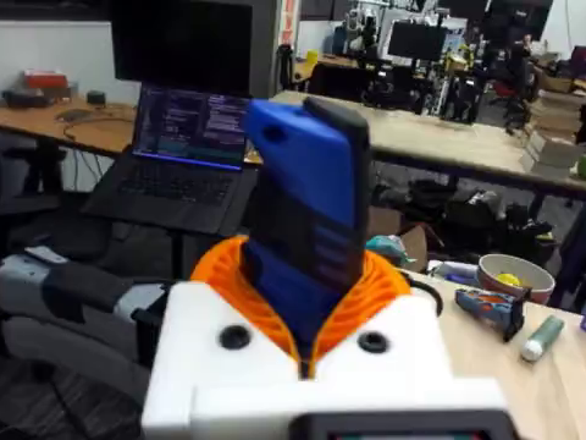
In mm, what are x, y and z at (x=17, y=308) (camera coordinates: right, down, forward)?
(-284, 91, 462)

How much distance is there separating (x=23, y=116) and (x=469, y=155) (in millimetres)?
1998

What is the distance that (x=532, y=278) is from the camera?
3.161 feet

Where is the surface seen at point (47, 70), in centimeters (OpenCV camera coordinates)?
(-120.5, -73.4, 217.6)

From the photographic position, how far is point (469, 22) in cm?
574.0

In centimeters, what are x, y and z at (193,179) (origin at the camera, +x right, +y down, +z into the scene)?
(-25.1, -10.4, 112.8)

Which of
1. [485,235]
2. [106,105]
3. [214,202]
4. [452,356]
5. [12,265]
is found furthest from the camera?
[485,235]

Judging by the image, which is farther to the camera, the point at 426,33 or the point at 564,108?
the point at 426,33

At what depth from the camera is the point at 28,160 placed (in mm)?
1883

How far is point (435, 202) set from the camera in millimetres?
2712

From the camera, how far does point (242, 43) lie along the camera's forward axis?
1843 millimetres

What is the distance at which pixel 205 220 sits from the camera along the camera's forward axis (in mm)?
1024

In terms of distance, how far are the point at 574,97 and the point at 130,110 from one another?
7.176 ft

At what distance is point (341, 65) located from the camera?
12.222 feet

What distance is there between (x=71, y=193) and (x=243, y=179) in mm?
1093

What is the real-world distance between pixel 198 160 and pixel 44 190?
1.19 m

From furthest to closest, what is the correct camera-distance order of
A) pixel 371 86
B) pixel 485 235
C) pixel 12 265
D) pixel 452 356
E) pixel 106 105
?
1. pixel 371 86
2. pixel 485 235
3. pixel 106 105
4. pixel 452 356
5. pixel 12 265

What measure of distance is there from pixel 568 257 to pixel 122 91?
259.0 cm

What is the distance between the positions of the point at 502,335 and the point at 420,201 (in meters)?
2.05

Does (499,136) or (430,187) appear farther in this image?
(430,187)

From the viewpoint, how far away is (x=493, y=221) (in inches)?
96.59

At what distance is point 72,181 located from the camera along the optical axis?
97.75 inches

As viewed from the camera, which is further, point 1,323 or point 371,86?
point 371,86
